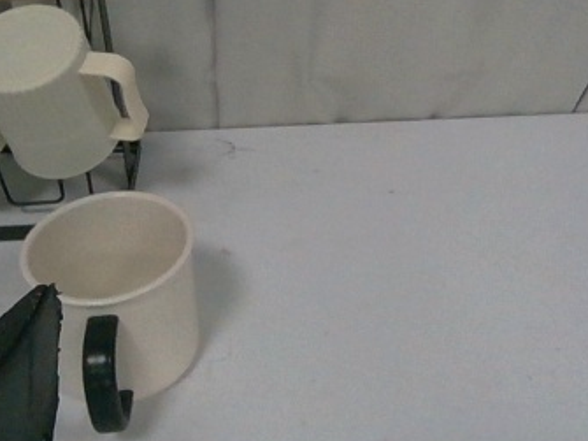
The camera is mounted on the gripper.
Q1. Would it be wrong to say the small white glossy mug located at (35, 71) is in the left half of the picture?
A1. no

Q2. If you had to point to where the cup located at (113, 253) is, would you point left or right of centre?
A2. left

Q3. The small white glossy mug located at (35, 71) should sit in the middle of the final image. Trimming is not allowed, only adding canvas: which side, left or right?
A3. left

